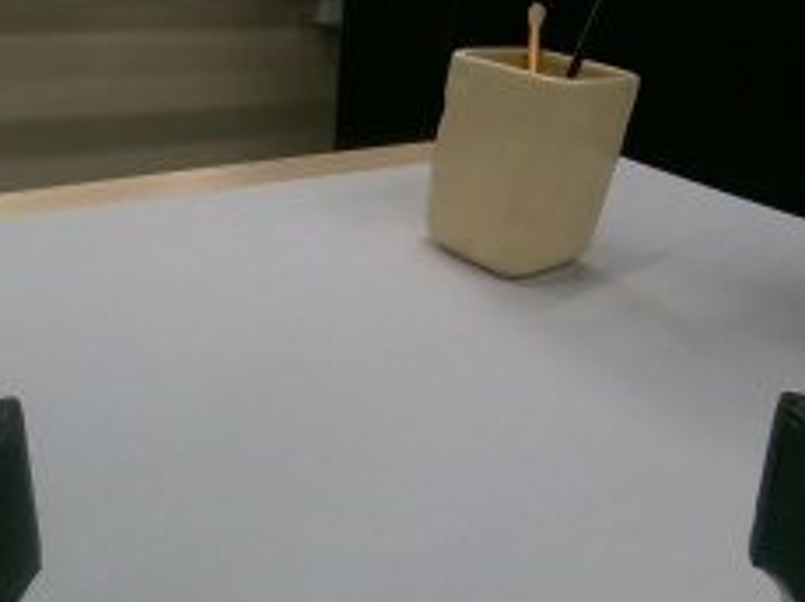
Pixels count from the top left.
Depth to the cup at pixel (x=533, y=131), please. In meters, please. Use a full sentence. Seen from the camera, the cup at pixel (x=533, y=131) lies at a depth of 0.382m.
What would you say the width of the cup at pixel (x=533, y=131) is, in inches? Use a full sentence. The real-world width of the cup at pixel (x=533, y=131) is close to 3.7in.
